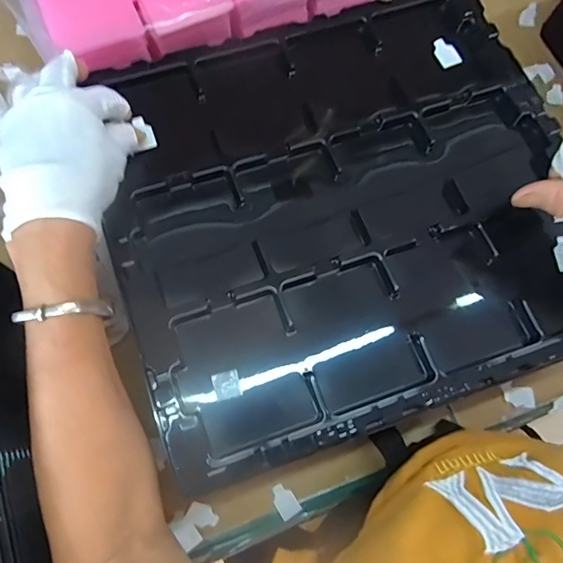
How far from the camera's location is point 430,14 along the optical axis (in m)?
0.43

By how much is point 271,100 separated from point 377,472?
368 millimetres

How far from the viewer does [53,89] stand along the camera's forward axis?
0.925ft

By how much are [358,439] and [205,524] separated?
0.14 meters

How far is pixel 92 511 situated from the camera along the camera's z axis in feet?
0.77

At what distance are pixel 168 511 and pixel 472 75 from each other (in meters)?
0.45

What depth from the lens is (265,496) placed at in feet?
1.24

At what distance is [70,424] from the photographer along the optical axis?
24.2 centimetres

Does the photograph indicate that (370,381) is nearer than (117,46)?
No

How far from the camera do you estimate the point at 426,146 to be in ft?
1.27

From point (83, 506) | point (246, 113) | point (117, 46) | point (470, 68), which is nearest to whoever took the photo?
point (83, 506)

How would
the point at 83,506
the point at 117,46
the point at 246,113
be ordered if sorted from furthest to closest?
the point at 246,113 → the point at 117,46 → the point at 83,506

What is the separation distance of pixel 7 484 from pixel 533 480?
0.976 ft

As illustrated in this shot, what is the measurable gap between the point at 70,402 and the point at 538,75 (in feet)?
1.87

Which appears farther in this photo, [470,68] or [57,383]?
[470,68]

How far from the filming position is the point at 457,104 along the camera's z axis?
0.40 metres

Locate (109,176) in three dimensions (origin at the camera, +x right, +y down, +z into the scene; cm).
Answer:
(-11.2, -6.7, 28.3)

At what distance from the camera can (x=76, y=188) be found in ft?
0.85

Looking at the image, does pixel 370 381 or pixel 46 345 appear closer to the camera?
pixel 46 345

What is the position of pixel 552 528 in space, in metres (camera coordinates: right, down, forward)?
(0.133, 0.123, 0.239)

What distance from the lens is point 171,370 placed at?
294 millimetres

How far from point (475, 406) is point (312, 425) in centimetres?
20.5

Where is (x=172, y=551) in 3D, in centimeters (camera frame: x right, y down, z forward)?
(-6.7, 16.4, 26.7)
